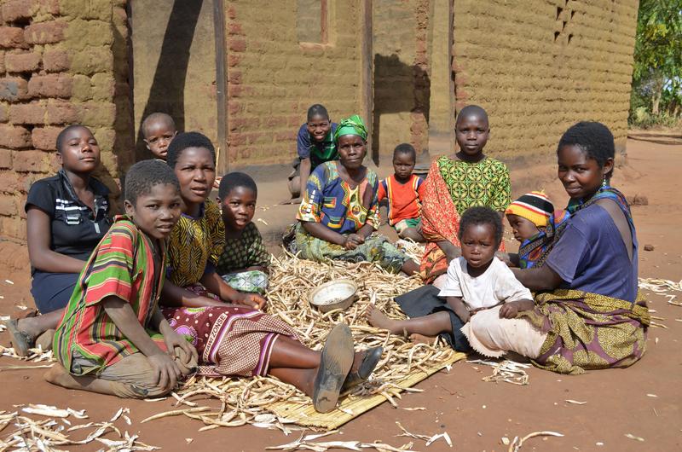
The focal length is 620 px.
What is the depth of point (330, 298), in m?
4.410
